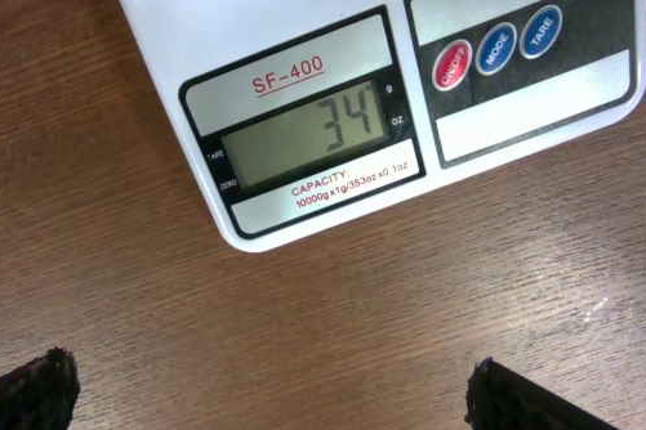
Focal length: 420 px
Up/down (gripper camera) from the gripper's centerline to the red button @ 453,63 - Up.
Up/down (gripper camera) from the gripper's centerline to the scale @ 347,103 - Up.
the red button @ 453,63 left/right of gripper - Right.
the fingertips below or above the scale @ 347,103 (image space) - Below.
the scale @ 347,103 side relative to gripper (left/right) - Right.
